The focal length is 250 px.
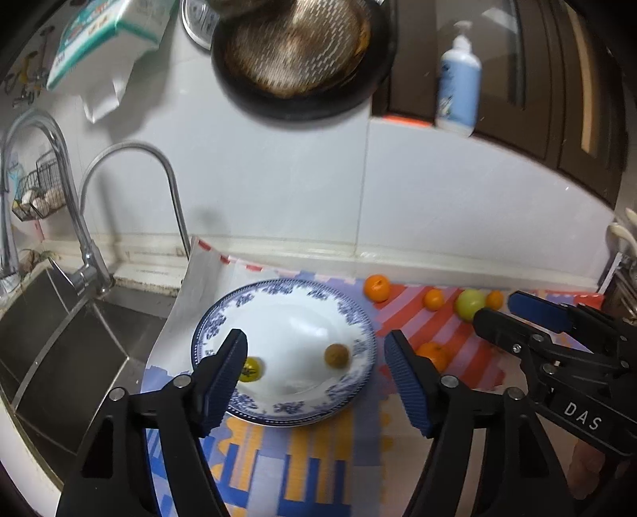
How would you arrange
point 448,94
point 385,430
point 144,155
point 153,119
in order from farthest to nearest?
point 144,155
point 153,119
point 448,94
point 385,430

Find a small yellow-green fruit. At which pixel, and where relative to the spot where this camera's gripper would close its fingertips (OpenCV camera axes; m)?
(251,369), offset (-0.066, 0.068, 0.103)

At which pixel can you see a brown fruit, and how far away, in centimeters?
(337, 355), 25.3 centimeters

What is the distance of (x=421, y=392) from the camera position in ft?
0.233

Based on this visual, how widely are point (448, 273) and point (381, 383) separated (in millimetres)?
220

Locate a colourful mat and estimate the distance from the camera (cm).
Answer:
[318, 469], 16.5 cm

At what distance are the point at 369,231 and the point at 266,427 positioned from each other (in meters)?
0.290

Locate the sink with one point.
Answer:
(59, 318)

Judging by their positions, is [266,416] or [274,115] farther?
[274,115]

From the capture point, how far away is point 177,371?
10.06 inches

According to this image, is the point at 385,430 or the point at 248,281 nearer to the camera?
the point at 385,430

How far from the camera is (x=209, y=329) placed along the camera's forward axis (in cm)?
28.4

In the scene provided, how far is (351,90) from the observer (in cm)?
22.1

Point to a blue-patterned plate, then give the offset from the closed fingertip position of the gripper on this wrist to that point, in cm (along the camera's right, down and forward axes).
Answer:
(222, 318), offset (-12.3, 2.9, 17.3)

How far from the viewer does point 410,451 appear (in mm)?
175

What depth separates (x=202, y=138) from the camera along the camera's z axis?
0.954 ft

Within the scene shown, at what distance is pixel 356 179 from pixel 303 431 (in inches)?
12.05

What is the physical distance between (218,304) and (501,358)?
1.340ft

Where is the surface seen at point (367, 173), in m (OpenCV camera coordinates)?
(0.068, -0.129, 0.304)

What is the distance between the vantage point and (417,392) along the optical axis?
74 millimetres

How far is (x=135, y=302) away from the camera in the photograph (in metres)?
0.351

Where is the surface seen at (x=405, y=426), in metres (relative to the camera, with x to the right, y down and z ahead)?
(0.090, 0.158, 0.199)
